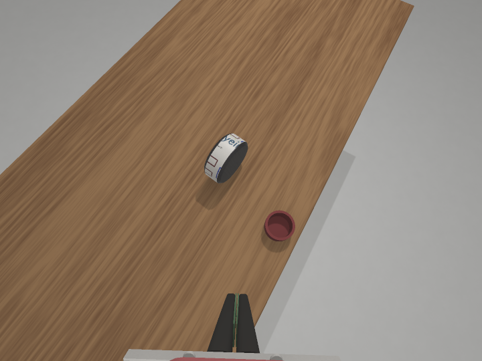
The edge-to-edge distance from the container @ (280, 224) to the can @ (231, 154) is 4 in.
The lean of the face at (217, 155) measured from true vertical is 64 degrees.
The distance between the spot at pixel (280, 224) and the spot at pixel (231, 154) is 6 in.
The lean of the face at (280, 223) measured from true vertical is 90 degrees.
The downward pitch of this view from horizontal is 69 degrees.
